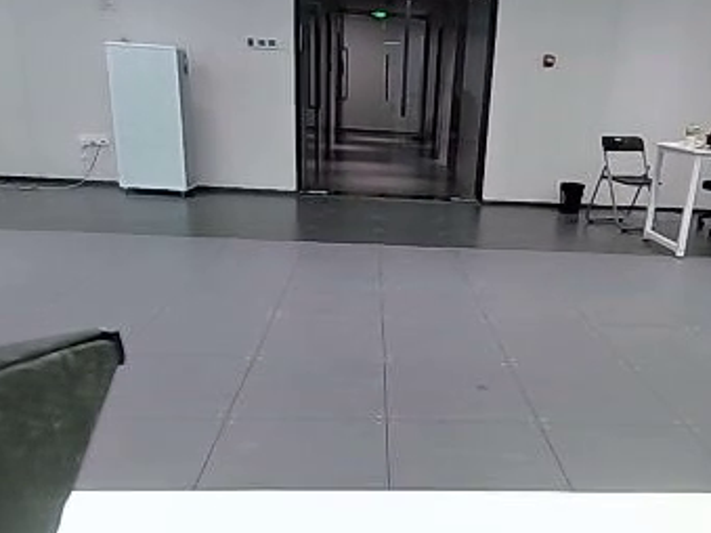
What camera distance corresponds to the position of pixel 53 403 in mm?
86

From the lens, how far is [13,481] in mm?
78

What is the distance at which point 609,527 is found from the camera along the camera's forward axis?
0.36 m

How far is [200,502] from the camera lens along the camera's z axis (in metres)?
0.40

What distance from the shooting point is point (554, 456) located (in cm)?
186.5

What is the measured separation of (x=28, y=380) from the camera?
0.267ft

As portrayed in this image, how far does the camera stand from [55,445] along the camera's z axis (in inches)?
3.40
